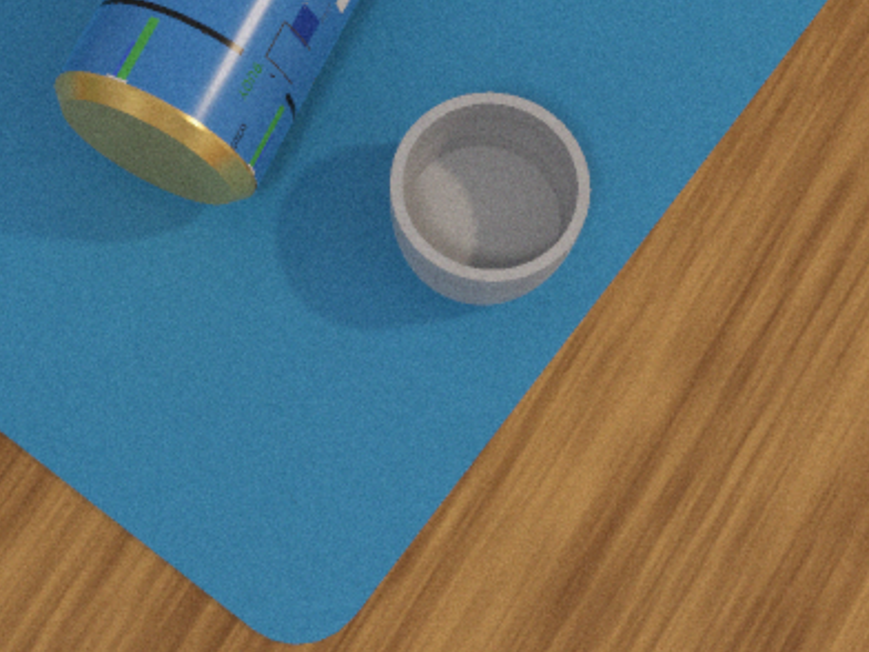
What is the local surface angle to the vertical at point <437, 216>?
90 degrees.

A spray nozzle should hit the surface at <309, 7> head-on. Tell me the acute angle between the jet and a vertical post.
54 degrees.

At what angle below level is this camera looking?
74 degrees.

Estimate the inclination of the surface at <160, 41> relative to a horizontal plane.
6 degrees.

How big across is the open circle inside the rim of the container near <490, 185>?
42 millimetres.

